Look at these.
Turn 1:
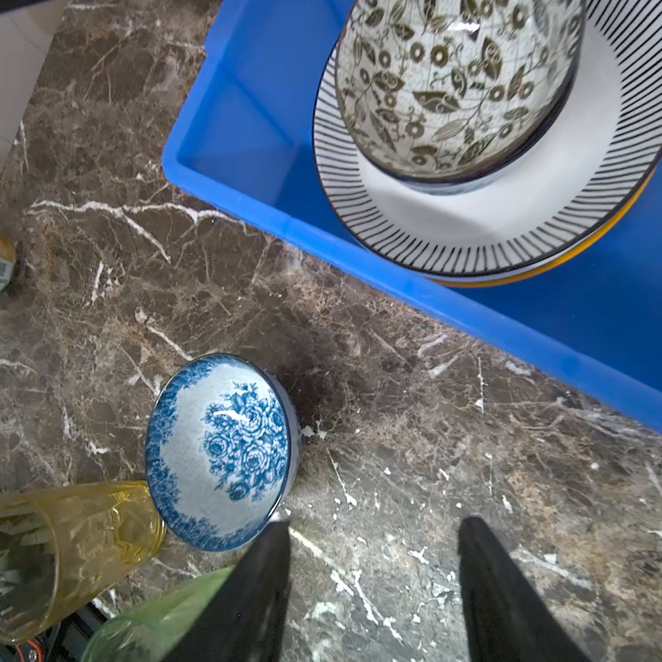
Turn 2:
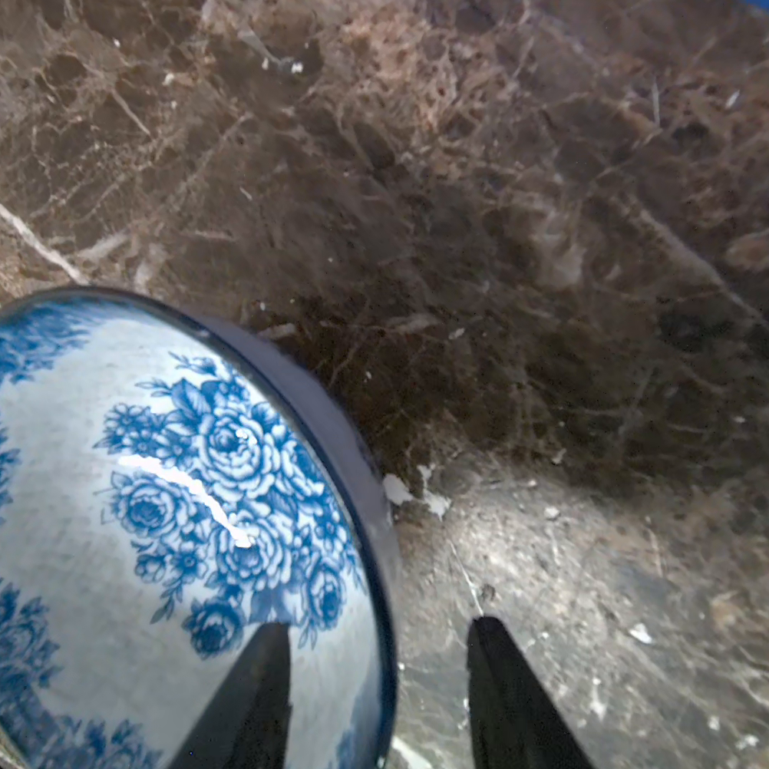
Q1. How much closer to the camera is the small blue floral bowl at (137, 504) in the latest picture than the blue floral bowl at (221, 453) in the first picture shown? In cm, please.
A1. 14.0 cm

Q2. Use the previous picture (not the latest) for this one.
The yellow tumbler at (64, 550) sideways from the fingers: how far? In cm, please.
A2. 19.2 cm left

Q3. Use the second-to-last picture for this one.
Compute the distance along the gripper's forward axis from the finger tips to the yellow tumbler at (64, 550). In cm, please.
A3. 8.8 cm

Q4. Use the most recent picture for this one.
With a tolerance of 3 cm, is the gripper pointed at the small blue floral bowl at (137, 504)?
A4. Nope

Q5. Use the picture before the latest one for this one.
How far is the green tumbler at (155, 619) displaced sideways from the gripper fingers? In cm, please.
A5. 12.1 cm left

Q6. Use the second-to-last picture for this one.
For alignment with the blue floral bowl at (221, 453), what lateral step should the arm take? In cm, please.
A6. 11.6 cm left

